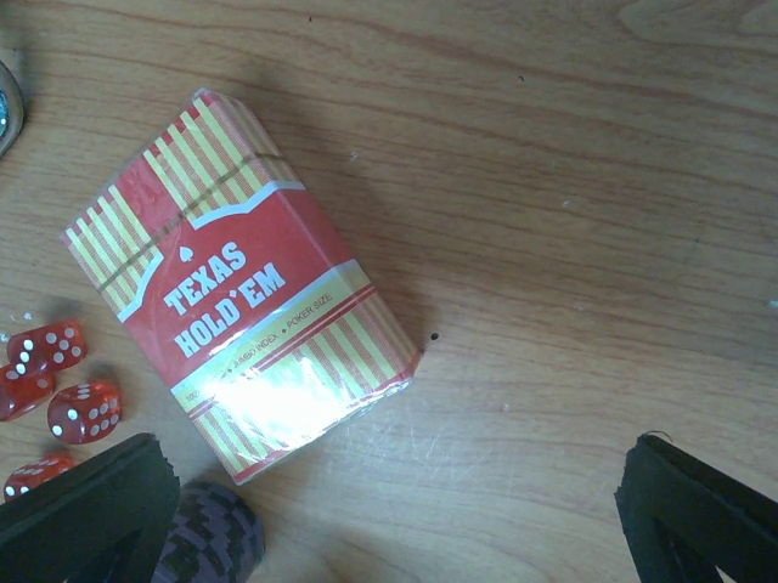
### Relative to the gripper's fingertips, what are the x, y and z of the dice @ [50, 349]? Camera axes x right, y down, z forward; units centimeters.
(-11.3, -1.5, 6.0)

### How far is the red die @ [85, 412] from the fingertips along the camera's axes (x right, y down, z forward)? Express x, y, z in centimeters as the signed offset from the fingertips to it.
(-10.1, 0.6, 6.0)

